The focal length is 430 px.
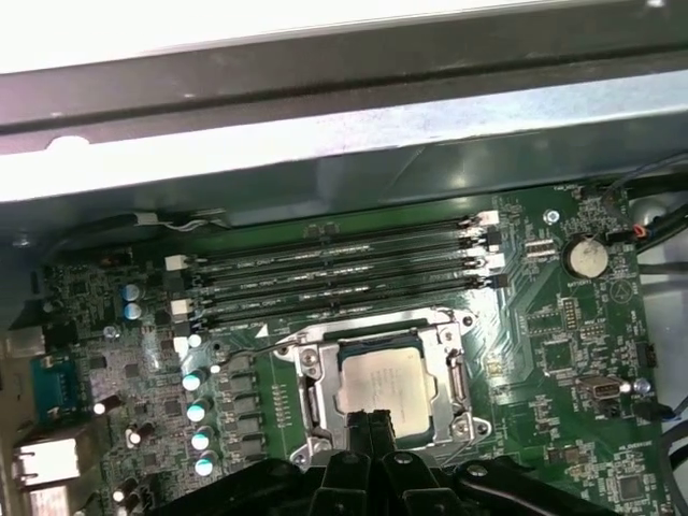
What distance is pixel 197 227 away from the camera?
8.23 inches

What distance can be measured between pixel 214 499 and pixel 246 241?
13.5 centimetres

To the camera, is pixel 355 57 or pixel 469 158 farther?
pixel 469 158

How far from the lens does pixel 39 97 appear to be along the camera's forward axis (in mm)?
62

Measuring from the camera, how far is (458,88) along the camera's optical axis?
0.066 metres

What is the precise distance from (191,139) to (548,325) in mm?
209

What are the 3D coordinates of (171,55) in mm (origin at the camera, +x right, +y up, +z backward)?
(-25, 31, -63)

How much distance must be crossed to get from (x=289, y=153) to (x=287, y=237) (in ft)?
0.488

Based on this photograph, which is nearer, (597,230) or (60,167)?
(60,167)

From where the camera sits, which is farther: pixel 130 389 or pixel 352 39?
pixel 130 389

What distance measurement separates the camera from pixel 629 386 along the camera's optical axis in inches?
8.25

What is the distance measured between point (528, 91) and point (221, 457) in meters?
0.209

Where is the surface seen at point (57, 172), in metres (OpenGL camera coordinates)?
(-0.043, 0.014, -0.063)

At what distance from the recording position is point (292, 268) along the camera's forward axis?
212 millimetres

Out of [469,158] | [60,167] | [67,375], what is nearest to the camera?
[60,167]

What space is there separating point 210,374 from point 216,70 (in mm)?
176

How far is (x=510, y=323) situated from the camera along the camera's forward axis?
0.218 metres

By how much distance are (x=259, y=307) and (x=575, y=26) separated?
0.574ft

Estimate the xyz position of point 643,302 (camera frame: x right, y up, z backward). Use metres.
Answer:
(0.159, -0.021, -0.223)

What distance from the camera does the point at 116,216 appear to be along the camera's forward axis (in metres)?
0.157

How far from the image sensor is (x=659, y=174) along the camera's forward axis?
239 mm

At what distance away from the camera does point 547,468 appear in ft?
0.717

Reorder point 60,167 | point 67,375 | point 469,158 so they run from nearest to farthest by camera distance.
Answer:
point 60,167
point 469,158
point 67,375
